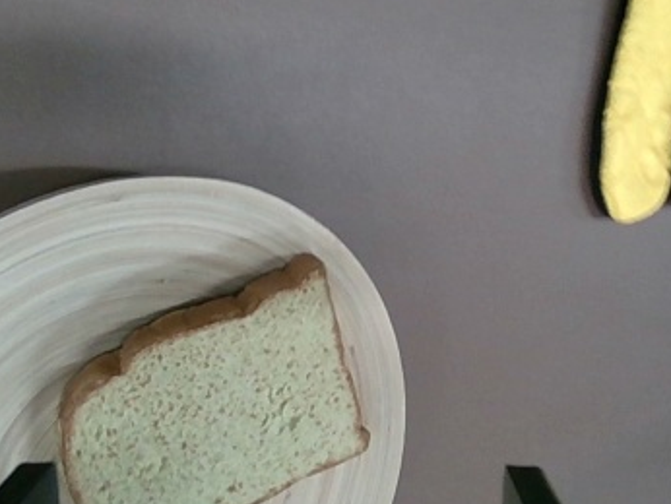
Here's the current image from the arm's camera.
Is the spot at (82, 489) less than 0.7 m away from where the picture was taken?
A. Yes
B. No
A
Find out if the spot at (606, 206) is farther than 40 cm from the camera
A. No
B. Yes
B
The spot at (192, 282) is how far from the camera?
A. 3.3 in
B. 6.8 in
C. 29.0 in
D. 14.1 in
D
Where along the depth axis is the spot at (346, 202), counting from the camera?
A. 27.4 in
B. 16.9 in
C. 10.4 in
B
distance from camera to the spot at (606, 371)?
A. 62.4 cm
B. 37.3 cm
A
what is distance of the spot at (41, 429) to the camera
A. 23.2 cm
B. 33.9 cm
B
